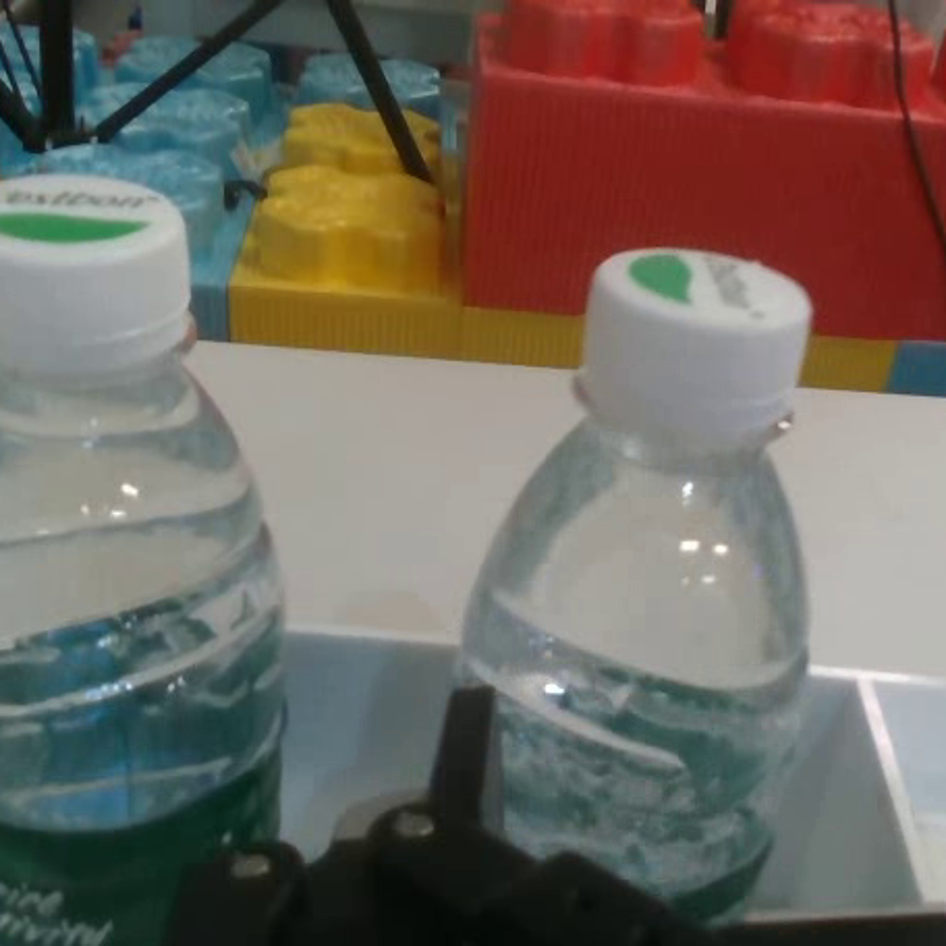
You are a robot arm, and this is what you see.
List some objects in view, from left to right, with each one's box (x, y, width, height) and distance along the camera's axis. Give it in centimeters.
- blue toy block: [33, 145, 220, 195]; 85.3 cm
- blue toy block: [79, 83, 172, 95]; 92.8 cm
- yellow toy block: [230, 164, 228, 195]; 81.3 cm
- yellow toy block: [282, 104, 158, 70]; 94.3 cm
- blue toy block: [295, 54, 145, 66]; 107.4 cm

